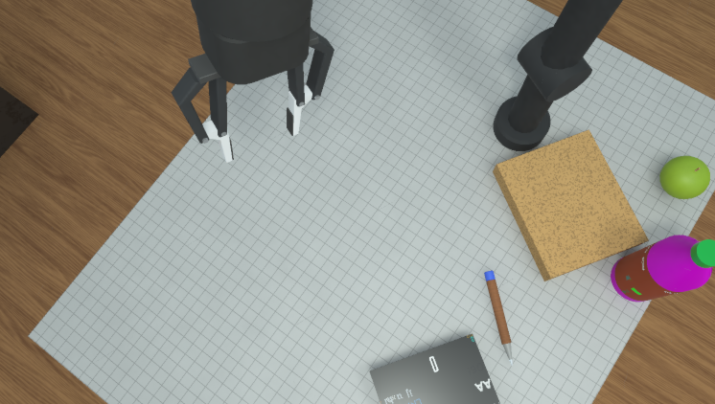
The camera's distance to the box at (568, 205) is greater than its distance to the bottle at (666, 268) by 14.1 centimeters.
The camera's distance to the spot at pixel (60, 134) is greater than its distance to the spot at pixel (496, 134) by 81.8 centimeters.
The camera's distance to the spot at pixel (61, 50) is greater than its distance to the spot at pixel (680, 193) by 97.0 centimeters.
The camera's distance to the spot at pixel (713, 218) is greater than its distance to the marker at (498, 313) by 70.9 centimeters.
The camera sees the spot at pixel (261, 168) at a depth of 86.2 centimeters.
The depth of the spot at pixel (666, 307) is 141.5 centimeters.
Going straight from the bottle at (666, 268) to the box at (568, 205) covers 17.1 centimeters.
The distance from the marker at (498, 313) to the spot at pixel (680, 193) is 31.1 centimeters.
